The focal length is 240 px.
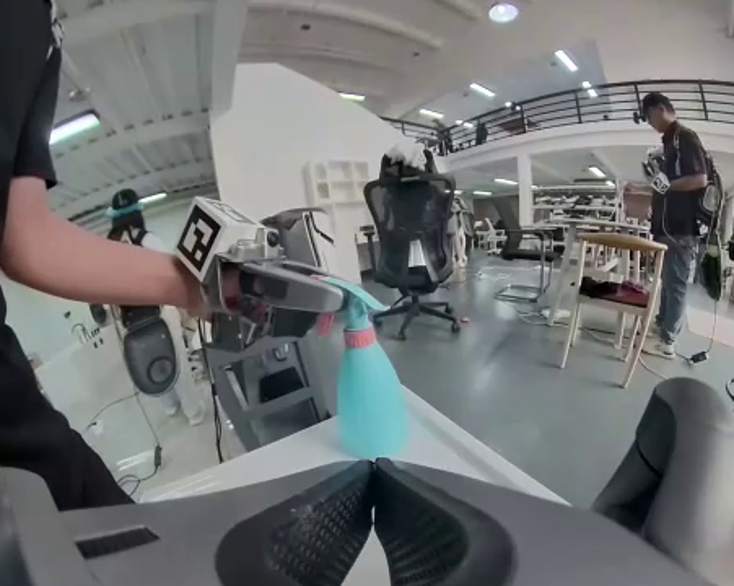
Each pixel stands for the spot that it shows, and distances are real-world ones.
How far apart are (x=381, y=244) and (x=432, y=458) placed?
1.444m

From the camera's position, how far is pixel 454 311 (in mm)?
2134

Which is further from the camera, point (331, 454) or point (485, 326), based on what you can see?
point (485, 326)

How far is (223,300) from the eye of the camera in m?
0.218

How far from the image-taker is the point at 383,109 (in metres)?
7.156

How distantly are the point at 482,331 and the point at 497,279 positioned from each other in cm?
182.0

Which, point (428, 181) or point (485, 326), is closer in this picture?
point (428, 181)

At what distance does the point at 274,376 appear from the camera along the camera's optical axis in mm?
1163

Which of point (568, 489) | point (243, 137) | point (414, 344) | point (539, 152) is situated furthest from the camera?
point (539, 152)

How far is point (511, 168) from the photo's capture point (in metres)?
5.940

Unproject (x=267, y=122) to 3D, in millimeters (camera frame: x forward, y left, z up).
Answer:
(2999, 1322, 2341)

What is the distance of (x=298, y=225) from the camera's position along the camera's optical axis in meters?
2.500

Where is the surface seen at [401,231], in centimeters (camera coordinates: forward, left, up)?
(150.6, -20.6, 37.4)

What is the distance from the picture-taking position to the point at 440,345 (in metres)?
1.561

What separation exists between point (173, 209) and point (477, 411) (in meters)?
5.649

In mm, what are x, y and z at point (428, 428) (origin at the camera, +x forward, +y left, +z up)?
(290, -83, -179)

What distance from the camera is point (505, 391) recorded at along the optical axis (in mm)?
1018

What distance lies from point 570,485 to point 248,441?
1.228 meters

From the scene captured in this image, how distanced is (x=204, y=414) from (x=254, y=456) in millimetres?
1805

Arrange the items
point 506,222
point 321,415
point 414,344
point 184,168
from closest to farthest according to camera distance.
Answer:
1. point 321,415
2. point 414,344
3. point 506,222
4. point 184,168

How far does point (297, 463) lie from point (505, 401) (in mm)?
1033

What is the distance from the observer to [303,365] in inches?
37.63

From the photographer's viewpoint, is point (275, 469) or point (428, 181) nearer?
point (275, 469)
